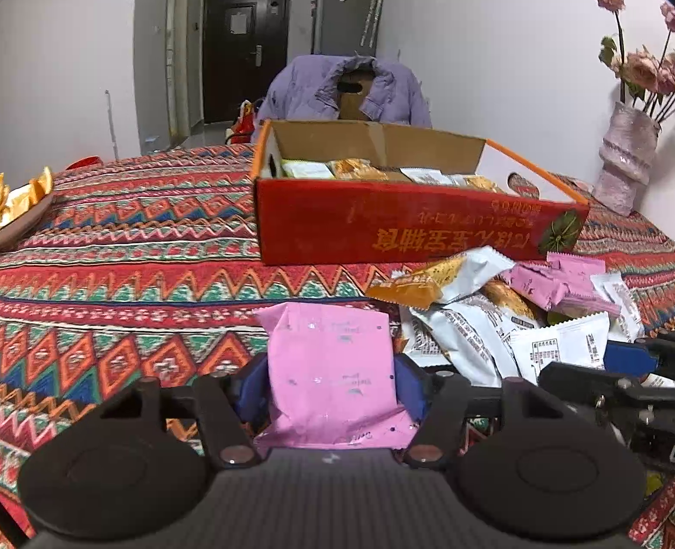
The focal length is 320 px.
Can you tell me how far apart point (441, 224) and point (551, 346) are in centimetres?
12.6

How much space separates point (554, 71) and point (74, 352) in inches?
49.08

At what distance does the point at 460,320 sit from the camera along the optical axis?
165 millimetres

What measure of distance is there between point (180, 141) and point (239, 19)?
192.5cm

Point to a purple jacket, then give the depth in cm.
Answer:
(299, 90), 97.2 cm

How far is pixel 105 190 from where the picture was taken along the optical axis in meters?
0.350

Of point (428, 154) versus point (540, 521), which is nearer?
point (540, 521)

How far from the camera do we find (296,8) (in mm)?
3162

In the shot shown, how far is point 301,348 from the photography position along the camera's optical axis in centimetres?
13.8

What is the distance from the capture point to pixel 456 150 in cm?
43.0

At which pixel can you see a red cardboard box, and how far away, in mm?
[405,226], 235 mm

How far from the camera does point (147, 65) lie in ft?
6.312

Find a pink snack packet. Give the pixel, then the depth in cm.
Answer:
(331, 365), 13.4 cm

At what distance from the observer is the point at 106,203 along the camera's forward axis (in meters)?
0.314

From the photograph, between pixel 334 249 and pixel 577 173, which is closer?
pixel 334 249

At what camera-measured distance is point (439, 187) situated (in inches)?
8.73

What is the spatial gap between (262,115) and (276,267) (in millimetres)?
1023

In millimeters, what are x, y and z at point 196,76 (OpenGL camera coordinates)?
(-1851, 2632, -3398)

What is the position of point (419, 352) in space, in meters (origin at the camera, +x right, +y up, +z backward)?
(0.045, -0.043, -0.169)

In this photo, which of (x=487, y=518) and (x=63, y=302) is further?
(x=63, y=302)
